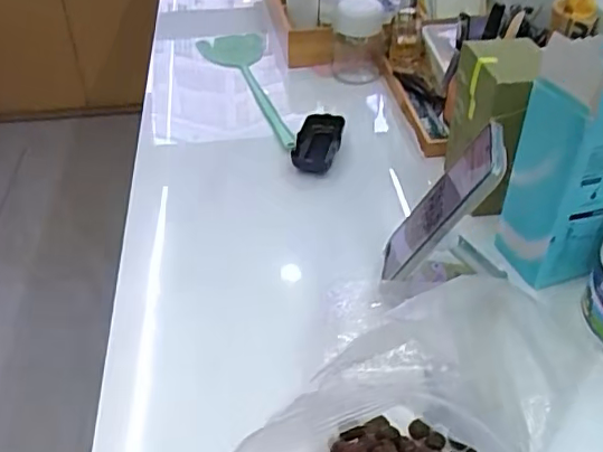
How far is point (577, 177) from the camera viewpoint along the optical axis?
0.535 m

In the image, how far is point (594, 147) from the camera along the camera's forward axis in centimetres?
51.6

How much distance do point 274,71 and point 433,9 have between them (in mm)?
275

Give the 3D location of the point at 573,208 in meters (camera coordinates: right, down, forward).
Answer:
(0.234, -0.015, 0.560)

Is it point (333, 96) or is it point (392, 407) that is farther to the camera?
point (333, 96)

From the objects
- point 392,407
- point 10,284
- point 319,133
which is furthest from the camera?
point 10,284

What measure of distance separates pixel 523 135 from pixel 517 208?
0.245 ft

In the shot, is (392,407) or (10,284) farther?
(10,284)

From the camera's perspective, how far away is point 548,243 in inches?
22.92

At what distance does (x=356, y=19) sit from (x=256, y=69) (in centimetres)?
20.6

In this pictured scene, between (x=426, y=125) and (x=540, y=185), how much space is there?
0.296m

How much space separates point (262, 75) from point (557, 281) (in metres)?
0.643

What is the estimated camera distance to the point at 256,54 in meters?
1.036

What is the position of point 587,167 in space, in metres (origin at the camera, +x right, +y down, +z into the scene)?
(0.233, -0.048, 0.528)

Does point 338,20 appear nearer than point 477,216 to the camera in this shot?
No

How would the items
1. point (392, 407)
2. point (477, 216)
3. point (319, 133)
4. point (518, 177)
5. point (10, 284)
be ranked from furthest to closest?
1. point (10, 284)
2. point (319, 133)
3. point (477, 216)
4. point (518, 177)
5. point (392, 407)

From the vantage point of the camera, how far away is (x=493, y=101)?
23.98 inches

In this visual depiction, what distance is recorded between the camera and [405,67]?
0.959 m

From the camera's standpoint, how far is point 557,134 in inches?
21.38

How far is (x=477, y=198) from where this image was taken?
19.97 inches

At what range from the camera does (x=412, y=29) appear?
94.6 cm

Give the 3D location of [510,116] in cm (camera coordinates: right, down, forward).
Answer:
(19.8, -10.3, 61.2)

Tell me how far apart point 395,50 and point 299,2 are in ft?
0.680
